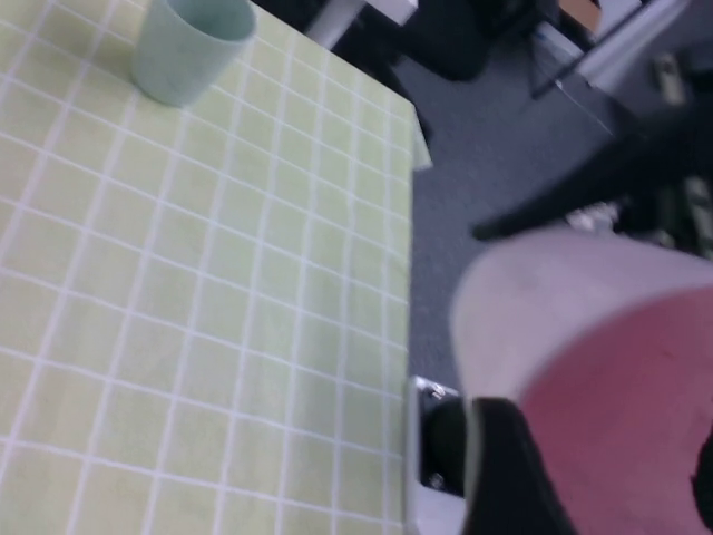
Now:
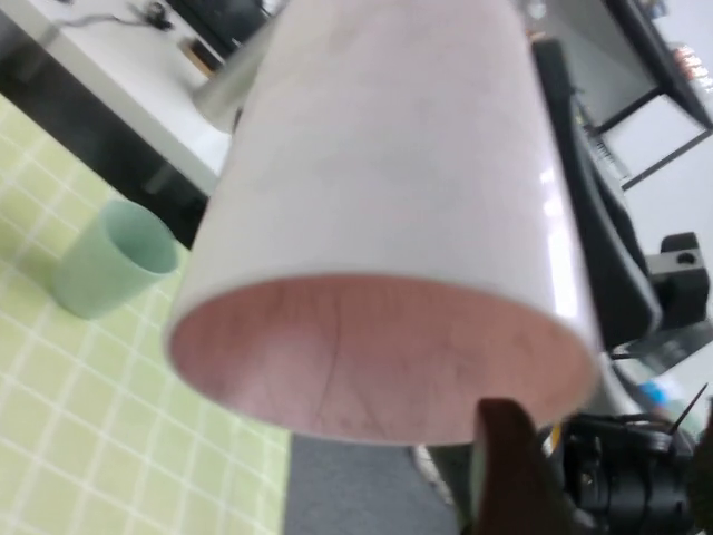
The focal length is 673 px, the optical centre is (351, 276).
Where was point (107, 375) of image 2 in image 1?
[207, 162]
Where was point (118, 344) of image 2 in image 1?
[214, 130]
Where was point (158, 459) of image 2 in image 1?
[275, 241]
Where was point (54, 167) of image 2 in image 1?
out of view
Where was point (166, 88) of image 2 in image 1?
out of view
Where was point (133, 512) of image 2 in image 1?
[256, 293]
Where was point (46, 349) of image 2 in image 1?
[138, 143]
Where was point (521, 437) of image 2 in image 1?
on the gripper
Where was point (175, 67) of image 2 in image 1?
out of view
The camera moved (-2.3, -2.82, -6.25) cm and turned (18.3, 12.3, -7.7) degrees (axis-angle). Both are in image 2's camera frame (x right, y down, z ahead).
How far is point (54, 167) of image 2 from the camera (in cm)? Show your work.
Same point in image 1: out of view, so can't triangulate
Depth ≈ 68.9 cm
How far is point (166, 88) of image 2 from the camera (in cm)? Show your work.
Same point in image 1: out of view, so can't triangulate
Depth ≈ 85.4 cm
